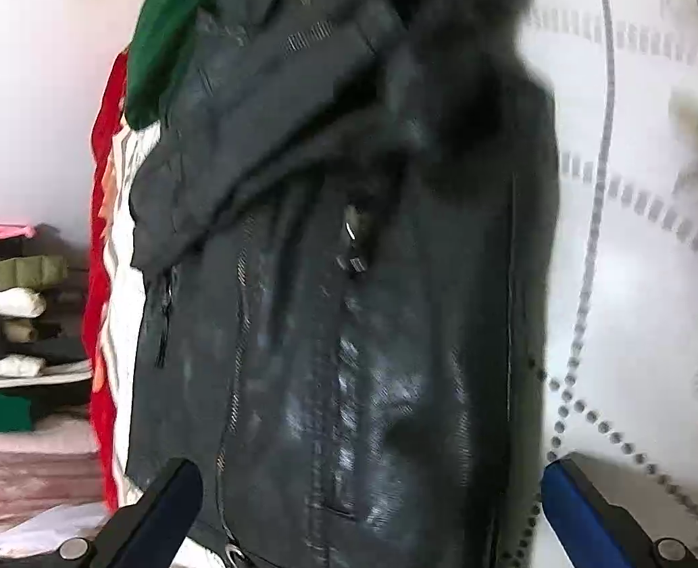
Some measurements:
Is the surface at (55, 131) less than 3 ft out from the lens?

No.

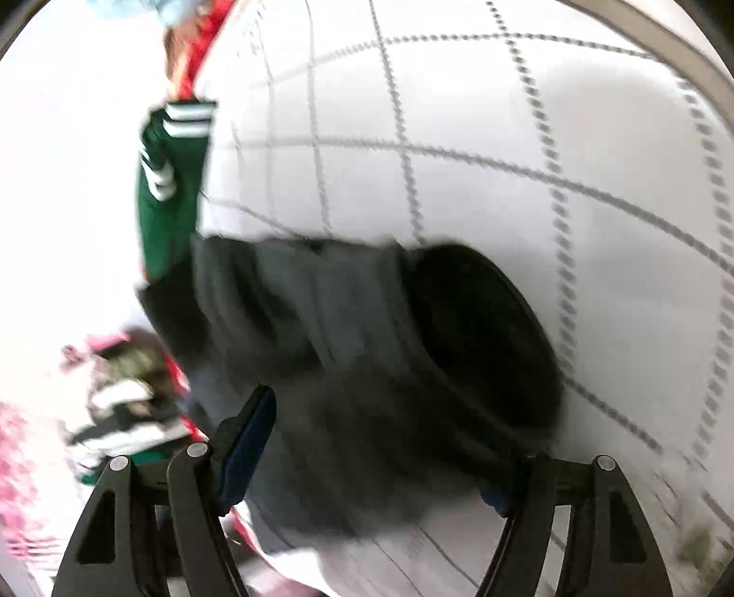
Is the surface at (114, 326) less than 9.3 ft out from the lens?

Yes.

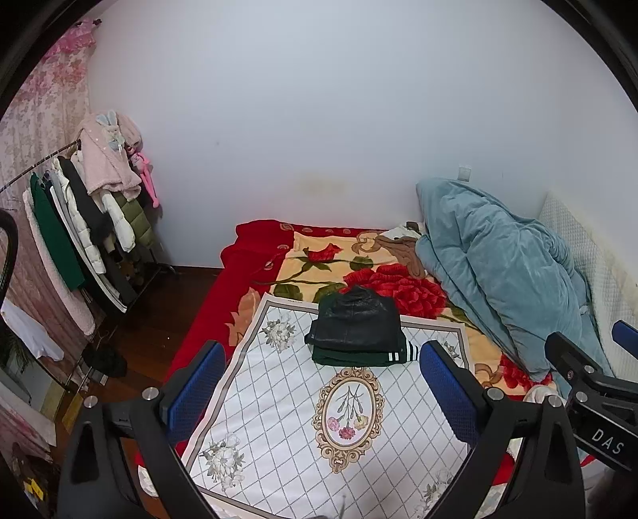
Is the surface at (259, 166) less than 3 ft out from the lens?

No.

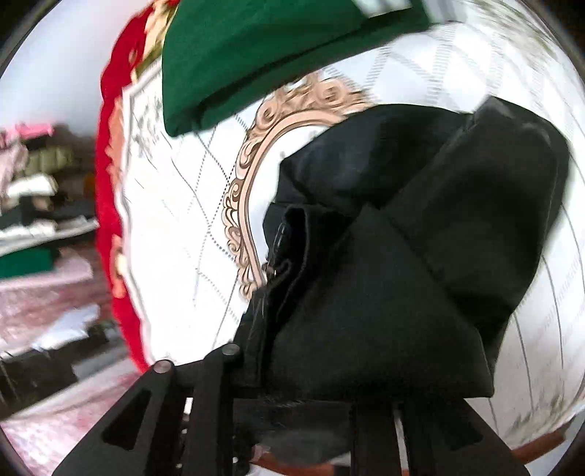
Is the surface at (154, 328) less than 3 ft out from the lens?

Yes.

